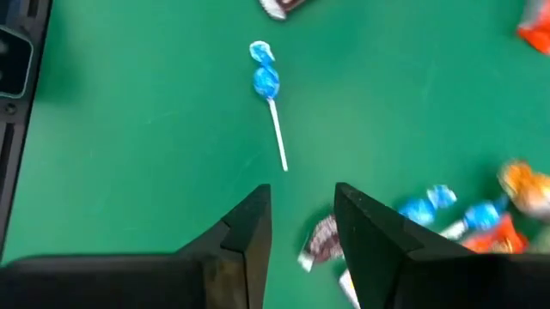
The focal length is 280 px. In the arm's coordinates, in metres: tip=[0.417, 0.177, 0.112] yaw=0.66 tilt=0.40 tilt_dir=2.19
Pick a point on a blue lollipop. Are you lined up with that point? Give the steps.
Blue lollipop: pixel (265, 82)
Spot straight below the gripper: (285, 184)
Offset right in the image: about -0.015 m
Offset up in the image: about 0.075 m
Image right, in the arm's axes = (cos(yaw), sin(yaw)) = (cos(0.66), sin(0.66)) = (0.790, 0.613)
Image up, in the arm's axes = (-sin(yaw), cos(yaw)) = (-0.613, 0.790)
Move = offset right * image right + offset up * image up = -0.015 * (0.790, 0.613) + 0.075 * (-0.613, 0.790) = (-0.058, 0.050) m
Target = tip + move = (0.417, 0.177) + (-0.058, 0.050) = (0.359, 0.227) m
Length of the move = sqrt((-0.058)^2 + 0.050^2) = 0.077 m
Lined up (within 0.02 m)? 0.077 >= 0.02, so no
